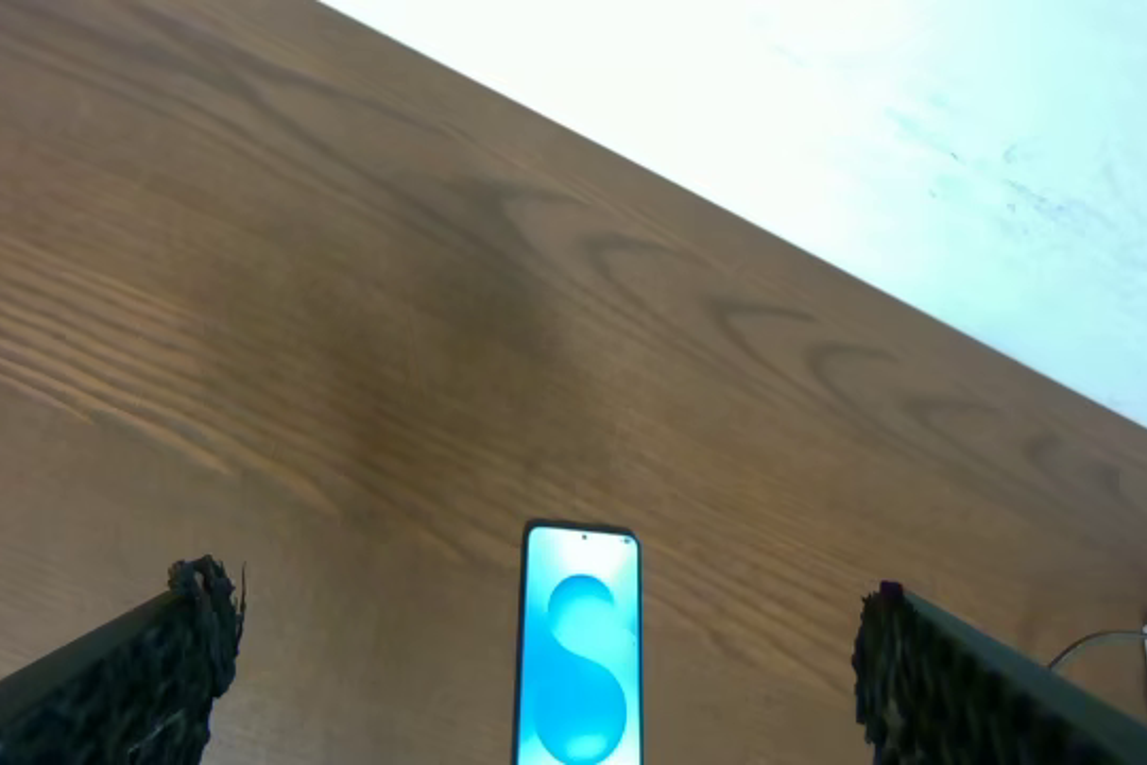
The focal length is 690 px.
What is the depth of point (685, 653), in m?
0.43
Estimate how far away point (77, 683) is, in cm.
6.9
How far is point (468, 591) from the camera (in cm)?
39.6
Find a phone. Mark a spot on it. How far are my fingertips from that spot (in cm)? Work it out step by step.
Where the fingertips would meet: at (540, 627), depth ≈ 9.5 cm
Phone: at (576, 687), depth ≈ 38.9 cm
Ahead = object depth - fingertip depth = 38.9 - 9.5 = 29.4 cm
Right of the fingertips ≈ 1.8 cm
Down from the fingertips ≈ 13.8 cm
Straight-line distance = sqrt(ahead^2 + right^2 + down^2) = sqrt(29.4^2 + 1.8^2 + 13.8^2) = 32.5 cm
